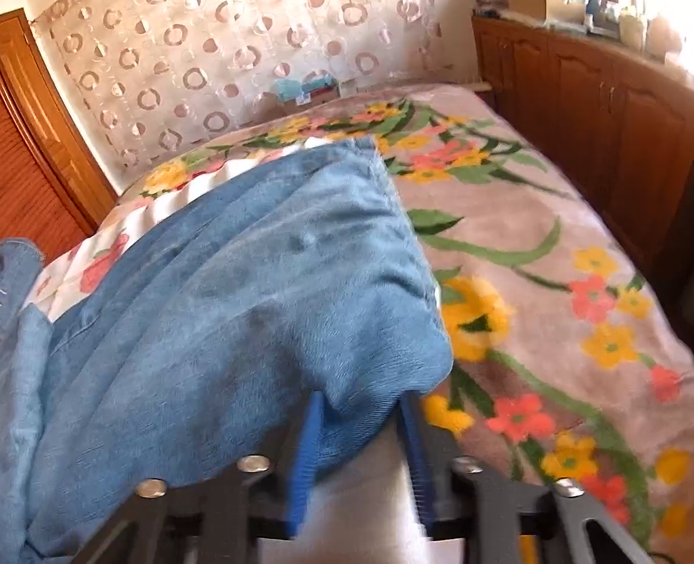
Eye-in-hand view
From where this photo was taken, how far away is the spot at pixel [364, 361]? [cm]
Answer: About 14.1 centimetres.
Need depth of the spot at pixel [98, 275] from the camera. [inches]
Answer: About 11.1 inches.
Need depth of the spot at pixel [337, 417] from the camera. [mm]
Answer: About 125 millimetres.
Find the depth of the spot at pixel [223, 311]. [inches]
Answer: About 6.6 inches.
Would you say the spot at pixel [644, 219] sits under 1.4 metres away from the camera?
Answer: Yes.
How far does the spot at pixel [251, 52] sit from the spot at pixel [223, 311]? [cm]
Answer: About 195.2 centimetres.
